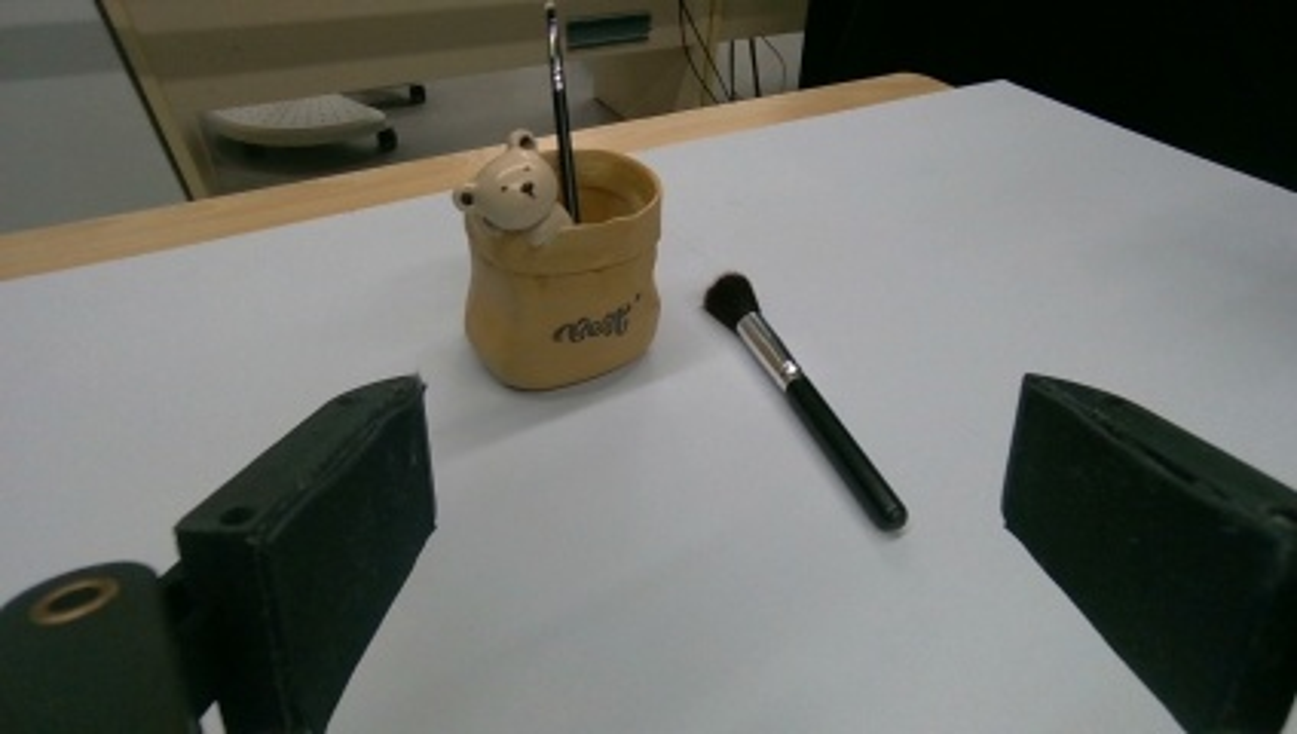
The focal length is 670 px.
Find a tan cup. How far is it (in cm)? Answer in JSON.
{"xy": [564, 307], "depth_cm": 25.5}
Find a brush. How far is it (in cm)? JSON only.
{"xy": [732, 304], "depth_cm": 31.8}
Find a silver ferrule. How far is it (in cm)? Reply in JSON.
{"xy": [763, 344], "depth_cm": 30.0}
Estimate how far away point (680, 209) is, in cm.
41.2
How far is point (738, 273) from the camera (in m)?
0.33
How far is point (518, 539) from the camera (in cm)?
23.0
